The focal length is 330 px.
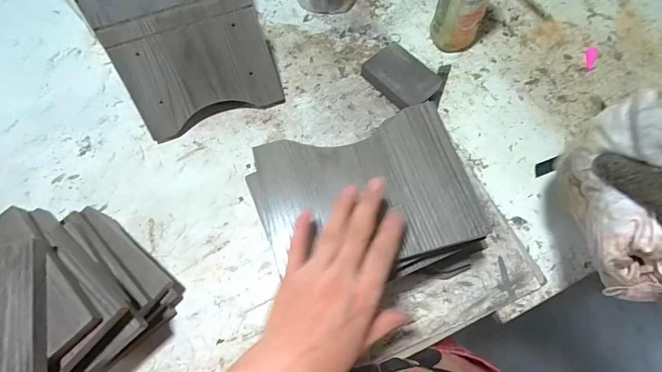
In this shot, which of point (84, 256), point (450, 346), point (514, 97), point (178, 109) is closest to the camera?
point (84, 256)

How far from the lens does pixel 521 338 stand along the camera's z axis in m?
1.222

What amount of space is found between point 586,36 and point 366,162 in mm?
515

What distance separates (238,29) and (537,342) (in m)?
1.400

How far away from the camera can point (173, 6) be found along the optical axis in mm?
431

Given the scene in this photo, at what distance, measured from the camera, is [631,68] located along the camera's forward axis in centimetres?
53.6

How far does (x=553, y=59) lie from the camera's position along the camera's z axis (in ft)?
1.787

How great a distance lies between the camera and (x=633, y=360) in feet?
3.791

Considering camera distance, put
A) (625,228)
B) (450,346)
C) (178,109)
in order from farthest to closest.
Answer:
(178,109)
(450,346)
(625,228)

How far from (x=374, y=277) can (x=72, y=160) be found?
1.565 ft

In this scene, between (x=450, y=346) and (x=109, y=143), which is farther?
(x=109, y=143)

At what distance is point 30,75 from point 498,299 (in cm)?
75.8

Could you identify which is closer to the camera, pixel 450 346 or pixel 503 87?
pixel 450 346

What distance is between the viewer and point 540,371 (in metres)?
1.186

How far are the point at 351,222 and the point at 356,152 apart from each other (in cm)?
9.5

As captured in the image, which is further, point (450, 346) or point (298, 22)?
point (298, 22)

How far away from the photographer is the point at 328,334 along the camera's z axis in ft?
0.759

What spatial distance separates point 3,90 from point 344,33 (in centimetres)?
55.4

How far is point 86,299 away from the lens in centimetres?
29.3

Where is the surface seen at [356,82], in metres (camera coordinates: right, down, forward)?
(0.039, -0.159, 0.514)

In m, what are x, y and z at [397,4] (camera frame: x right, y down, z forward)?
(0.119, -0.325, 0.597)

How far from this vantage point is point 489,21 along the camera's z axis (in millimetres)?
574

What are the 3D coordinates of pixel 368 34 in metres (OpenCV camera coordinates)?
(0.062, -0.250, 0.549)
